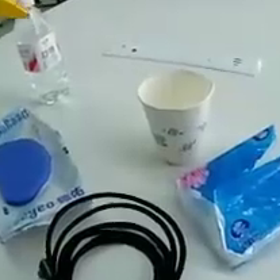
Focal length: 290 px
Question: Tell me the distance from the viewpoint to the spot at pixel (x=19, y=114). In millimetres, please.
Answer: ~410 millimetres

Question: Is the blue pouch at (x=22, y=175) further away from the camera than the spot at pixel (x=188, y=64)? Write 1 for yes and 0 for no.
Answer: 0

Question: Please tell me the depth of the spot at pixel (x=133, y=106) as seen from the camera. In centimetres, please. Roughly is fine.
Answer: ~42 centimetres

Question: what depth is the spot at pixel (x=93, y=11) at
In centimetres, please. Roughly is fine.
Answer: ~82 centimetres

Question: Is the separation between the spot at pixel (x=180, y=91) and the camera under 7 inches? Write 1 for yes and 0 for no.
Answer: 0

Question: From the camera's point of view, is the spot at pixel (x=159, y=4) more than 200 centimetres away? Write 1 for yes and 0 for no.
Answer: 0

